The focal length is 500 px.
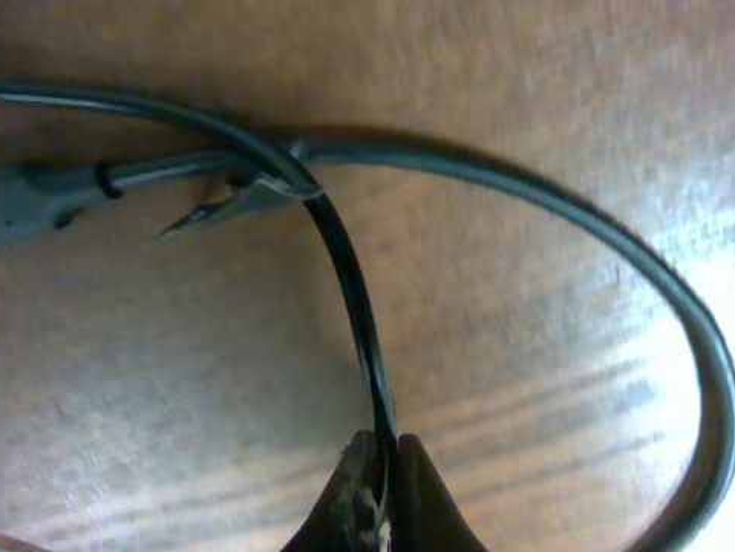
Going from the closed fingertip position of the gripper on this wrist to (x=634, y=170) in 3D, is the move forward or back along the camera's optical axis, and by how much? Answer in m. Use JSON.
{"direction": "back", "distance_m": 0.017}

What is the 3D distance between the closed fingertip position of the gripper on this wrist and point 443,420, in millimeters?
13

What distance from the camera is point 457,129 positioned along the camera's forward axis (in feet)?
0.257

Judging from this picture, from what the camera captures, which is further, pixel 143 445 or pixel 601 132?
pixel 143 445

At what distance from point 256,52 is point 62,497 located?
0.354 feet

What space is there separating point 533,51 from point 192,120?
54 millimetres

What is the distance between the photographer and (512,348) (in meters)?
0.091

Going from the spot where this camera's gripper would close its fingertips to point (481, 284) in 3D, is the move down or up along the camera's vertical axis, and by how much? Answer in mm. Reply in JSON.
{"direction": "up", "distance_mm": 33}

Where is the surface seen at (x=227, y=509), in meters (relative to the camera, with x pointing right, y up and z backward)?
(-0.031, -0.053, -0.113)

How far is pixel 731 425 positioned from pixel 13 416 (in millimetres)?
147

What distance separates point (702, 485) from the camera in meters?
0.098

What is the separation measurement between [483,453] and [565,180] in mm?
57

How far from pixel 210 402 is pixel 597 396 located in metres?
0.077

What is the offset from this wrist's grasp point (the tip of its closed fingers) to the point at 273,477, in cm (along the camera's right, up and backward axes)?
(-2.5, -0.9, -1.4)

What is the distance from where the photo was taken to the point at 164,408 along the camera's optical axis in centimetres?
10.5

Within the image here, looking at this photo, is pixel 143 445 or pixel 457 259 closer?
pixel 457 259

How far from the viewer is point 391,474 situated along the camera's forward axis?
0.087 metres

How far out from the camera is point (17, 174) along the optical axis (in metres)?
0.085

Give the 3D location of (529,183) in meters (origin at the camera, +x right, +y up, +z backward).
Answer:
(0.026, 0.015, -0.079)

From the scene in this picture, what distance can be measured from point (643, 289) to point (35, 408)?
0.124 m

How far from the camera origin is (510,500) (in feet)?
0.343

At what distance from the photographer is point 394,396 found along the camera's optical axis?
98mm

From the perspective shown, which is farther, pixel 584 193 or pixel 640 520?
pixel 640 520

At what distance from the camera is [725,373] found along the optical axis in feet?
0.290

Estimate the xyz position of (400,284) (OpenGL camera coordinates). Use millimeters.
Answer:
(6, -2, -89)
